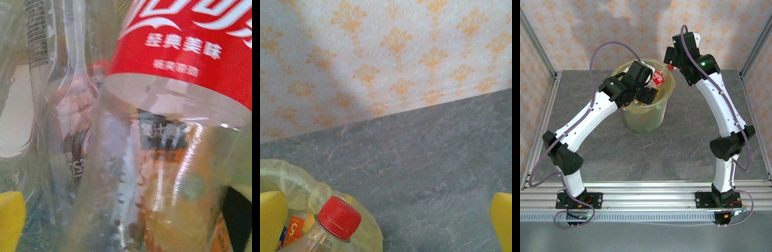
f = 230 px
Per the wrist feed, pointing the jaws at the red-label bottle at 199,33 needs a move up.
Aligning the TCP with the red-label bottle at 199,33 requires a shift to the right.
